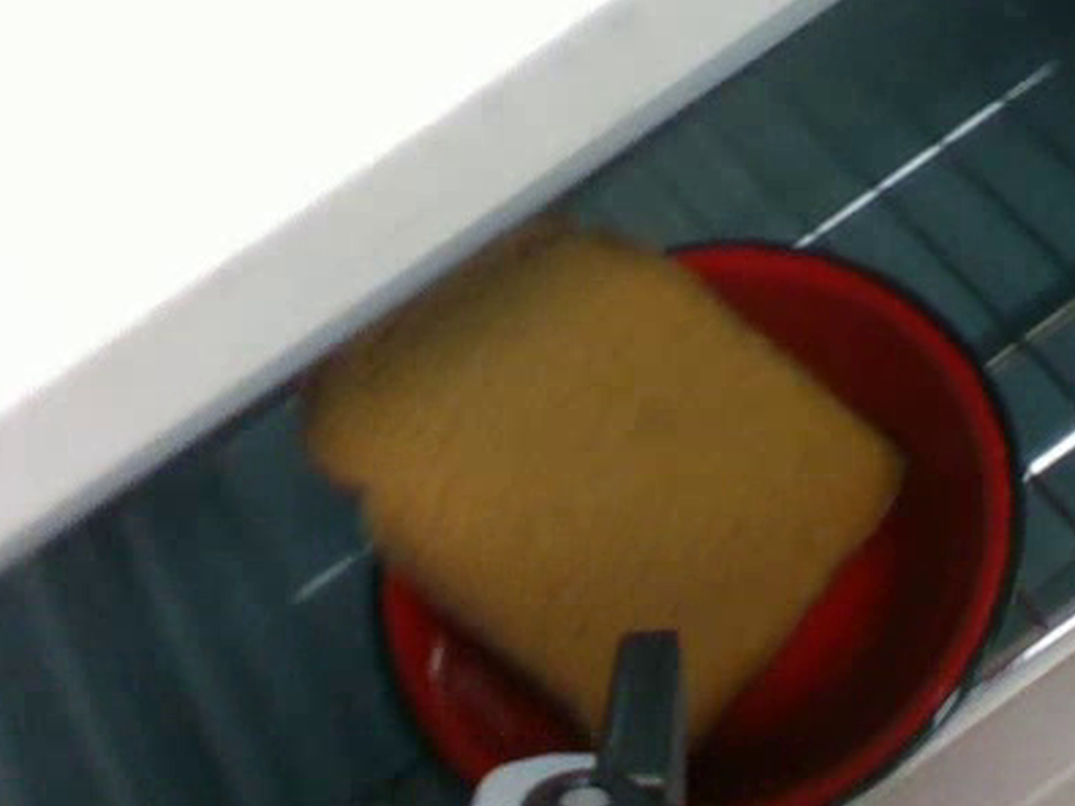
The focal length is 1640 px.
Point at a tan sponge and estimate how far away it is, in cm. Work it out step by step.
Location: (567, 439)
Endpoints: (457, 618), (724, 306)
Apparent size = sqrt((724 - 457)^2 + (618 - 306)^2) = 411 px
Physical size ≈ 10.1 cm
Depth = focal length * physical size / apparent size = 1640 * 10.1 / 411 = 40.3 cm
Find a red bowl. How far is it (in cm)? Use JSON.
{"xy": [864, 673], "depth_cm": 40.4}
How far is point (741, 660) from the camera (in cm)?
40.4
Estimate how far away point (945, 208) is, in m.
0.538
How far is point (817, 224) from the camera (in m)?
0.548
